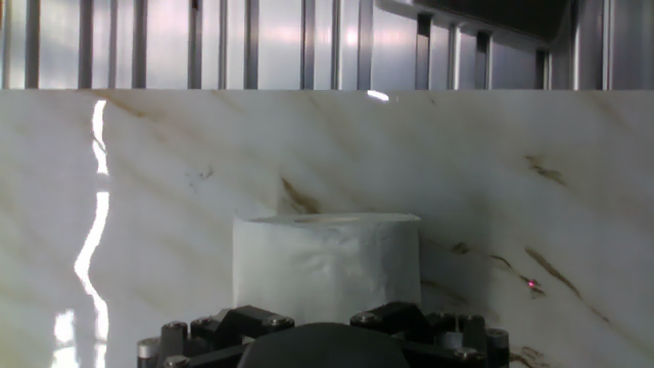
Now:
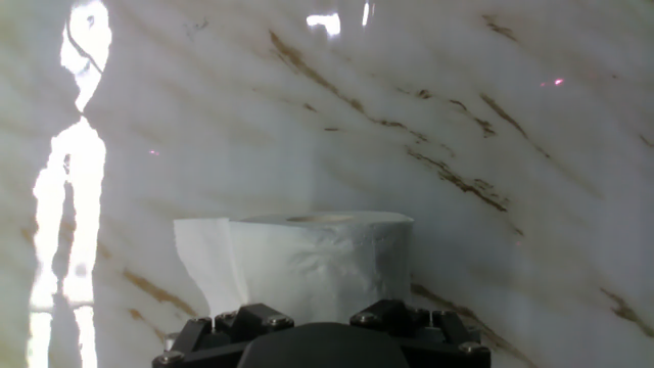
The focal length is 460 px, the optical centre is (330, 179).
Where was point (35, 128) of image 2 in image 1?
[25, 291]
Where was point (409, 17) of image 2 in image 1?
[441, 160]
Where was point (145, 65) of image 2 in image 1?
[144, 220]
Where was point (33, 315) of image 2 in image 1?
out of view
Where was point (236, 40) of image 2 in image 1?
[245, 189]
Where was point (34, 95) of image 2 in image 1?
[22, 254]
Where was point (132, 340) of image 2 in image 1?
out of view
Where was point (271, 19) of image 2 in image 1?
[284, 165]
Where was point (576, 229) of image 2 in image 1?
out of view
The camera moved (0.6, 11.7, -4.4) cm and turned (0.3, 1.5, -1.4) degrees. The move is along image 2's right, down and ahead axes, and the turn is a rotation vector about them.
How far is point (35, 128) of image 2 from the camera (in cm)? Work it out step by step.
In image 1: (25, 291)
Lens distortion: small
Without the rotation = (25, 291) rotated by (-0.3, -1.5, 1.4) degrees = (4, 288)
Parallax in y = 288 - 128 = 160 px
Pixels from centre = 288 - 179 = 109 px
Depth = (focal length * move down - pixels from centre * move ahead) / parallax = (460 * 11.7 - 109 * (-4.4)) / 160 = (5382 - (-479.6)) / 160 = 5861.6 / 160 = 36.6 cm
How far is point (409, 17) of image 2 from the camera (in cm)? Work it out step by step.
In image 1: (441, 160)
Lens distortion: small
Without the rotation = (441, 160) rotated by (-0.3, -1.5, 1.4) degrees = (429, 165)
Parallax in y = 165 - 17 = 148 px
Pixels from centre = 165 - 179 = -14 px
Depth = (focal length * move down - pixels from centre * move ahead) / parallax = (460 * 11.7 - (-14) * (-4.4)) / 148 = (5382 - 61.6) / 148 = 5320.4 / 148 = 35.9 cm
